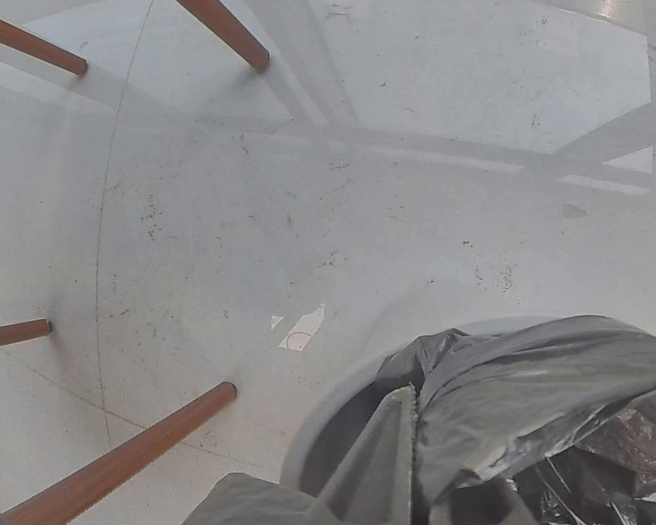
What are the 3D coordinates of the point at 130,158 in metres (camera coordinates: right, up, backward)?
(-0.285, 0.137, -0.445)

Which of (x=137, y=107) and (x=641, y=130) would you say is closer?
(x=641, y=130)

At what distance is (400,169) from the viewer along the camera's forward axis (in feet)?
1.20

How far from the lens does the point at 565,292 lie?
33.5cm

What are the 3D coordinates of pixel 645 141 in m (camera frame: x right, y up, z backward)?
(0.397, 0.149, -0.286)

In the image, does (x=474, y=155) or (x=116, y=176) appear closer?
(x=474, y=155)

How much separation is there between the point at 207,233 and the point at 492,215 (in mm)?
345

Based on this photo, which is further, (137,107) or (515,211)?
(137,107)

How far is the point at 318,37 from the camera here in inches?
14.57

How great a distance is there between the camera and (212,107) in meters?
0.41

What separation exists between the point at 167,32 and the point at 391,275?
0.47m

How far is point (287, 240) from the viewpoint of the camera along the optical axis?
403 mm

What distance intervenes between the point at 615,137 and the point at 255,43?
45.7 centimetres

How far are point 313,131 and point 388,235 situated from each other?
5.97 inches

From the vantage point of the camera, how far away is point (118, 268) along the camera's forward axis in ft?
1.53

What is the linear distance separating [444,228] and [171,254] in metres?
0.35

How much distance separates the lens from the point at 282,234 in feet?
1.32

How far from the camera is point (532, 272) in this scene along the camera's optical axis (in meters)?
0.34

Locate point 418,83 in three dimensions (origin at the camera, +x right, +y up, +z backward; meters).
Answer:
(0.100, 0.209, -0.349)

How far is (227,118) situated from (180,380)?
0.35 m

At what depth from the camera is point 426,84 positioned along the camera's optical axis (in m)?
0.35
